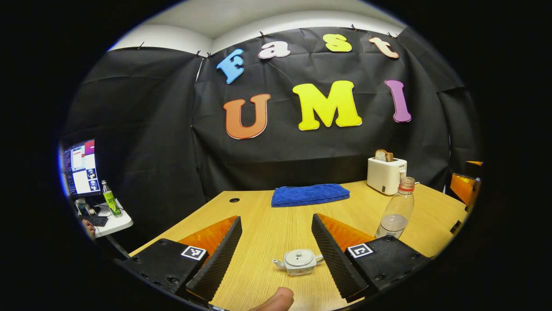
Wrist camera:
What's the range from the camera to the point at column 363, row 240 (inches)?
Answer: 2.8 in
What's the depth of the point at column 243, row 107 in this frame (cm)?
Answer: 81.9 cm
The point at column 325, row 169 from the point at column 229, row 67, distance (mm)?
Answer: 1048 mm
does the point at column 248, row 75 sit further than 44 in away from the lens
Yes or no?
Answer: No
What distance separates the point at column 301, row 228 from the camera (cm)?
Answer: 37.7 cm
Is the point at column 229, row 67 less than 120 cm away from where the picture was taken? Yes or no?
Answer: Yes
